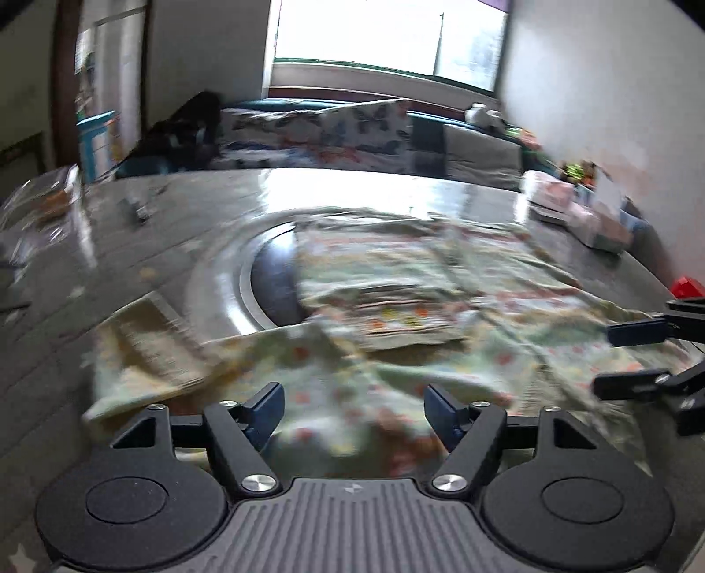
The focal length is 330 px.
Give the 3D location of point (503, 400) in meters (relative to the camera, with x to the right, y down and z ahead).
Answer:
(0.087, 0.053, 0.172)

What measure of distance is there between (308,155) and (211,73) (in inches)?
34.16

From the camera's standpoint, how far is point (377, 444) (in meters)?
0.149

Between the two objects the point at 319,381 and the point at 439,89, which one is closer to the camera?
the point at 319,381

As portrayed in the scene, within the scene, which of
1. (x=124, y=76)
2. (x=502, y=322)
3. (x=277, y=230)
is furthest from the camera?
(x=124, y=76)

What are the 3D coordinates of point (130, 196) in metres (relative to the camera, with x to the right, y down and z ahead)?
(-0.352, -0.178, 0.403)

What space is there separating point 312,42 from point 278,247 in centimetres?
271.5

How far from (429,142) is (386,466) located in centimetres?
215.5

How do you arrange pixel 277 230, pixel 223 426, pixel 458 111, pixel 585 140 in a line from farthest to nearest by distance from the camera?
pixel 458 111 > pixel 585 140 > pixel 277 230 > pixel 223 426

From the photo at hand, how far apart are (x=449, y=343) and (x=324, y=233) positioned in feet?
0.621

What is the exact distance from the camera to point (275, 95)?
1882 mm

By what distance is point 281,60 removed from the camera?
6.672 feet

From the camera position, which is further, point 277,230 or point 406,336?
point 277,230

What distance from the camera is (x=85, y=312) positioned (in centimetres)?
20.8

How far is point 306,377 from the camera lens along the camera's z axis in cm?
19.1

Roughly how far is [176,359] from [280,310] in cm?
9.5

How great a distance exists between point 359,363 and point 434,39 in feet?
10.245

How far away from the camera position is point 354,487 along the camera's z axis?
5.9cm

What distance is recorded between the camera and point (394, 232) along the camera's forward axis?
380mm

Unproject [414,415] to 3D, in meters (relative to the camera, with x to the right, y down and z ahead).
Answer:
(0.032, 0.056, 0.166)

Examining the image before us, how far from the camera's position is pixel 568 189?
22.91 inches

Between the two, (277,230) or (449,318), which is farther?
(277,230)

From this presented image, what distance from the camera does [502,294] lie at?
0.973ft
